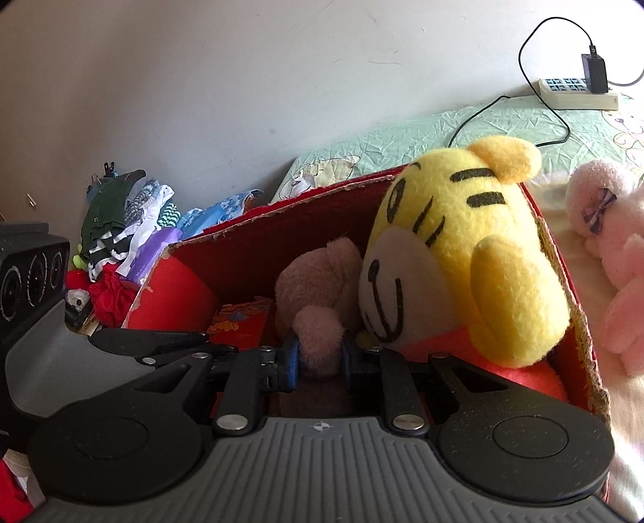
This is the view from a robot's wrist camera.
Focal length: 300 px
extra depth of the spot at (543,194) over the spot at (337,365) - 14.6cm
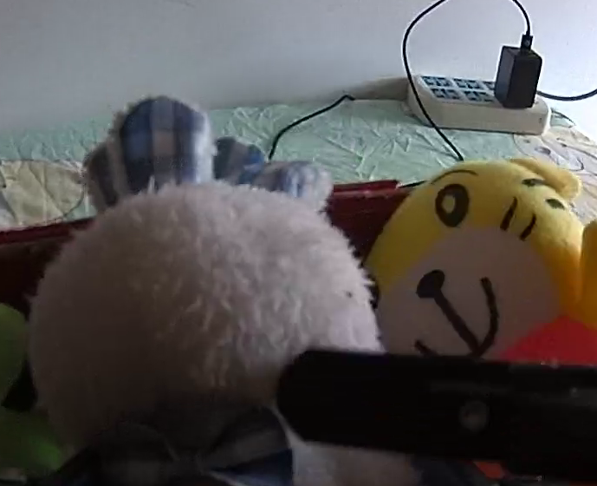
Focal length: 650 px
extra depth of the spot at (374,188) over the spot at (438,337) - 5.9cm
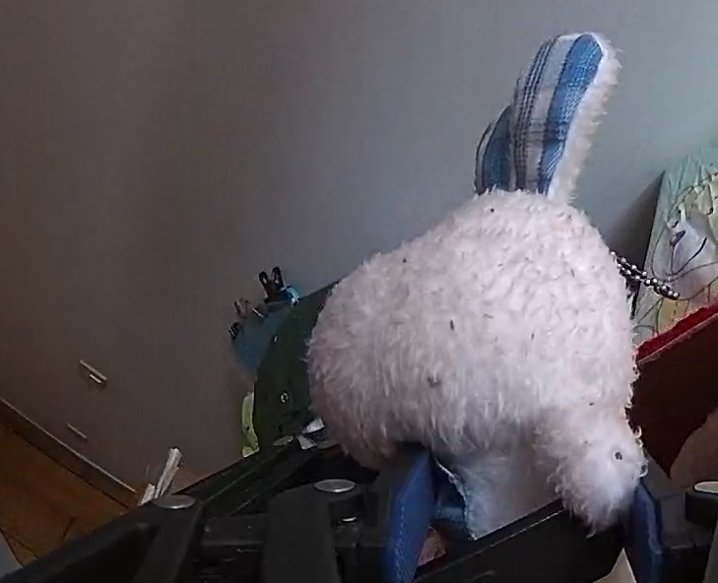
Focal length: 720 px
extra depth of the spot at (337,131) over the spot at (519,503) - 76.4cm
